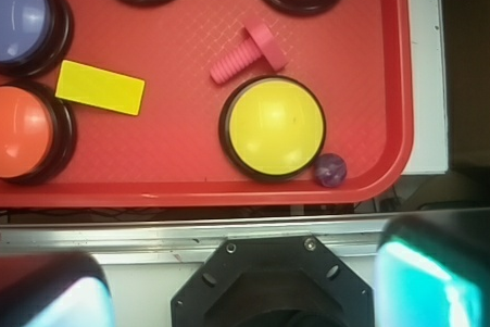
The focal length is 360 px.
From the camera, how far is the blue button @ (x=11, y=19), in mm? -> 260 mm.
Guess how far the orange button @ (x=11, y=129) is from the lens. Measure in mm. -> 258 mm.
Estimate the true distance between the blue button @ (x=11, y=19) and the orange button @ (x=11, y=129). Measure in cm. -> 8.4 cm.
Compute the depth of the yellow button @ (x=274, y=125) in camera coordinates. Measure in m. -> 0.265 m.
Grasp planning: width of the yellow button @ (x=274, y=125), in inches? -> 3.1 in.
